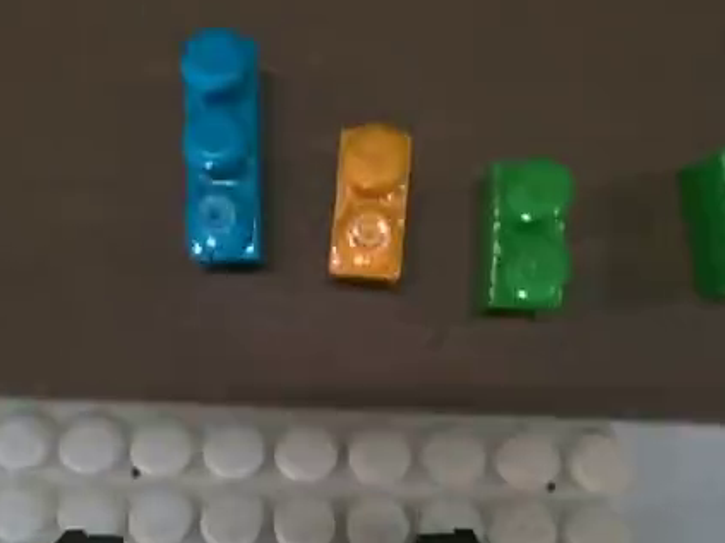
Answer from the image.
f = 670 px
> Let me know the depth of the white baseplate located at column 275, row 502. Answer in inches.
The camera is 11.3 inches from the white baseplate located at column 275, row 502.
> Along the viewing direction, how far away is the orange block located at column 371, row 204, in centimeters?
Estimated at 27.2 centimeters.
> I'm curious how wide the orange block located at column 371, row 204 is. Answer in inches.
Around 1.2 inches across.
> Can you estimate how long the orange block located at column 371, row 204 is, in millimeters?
Estimated 64 millimeters.
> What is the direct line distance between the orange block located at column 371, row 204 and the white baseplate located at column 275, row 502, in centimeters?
Best guess: 13.4 centimeters.
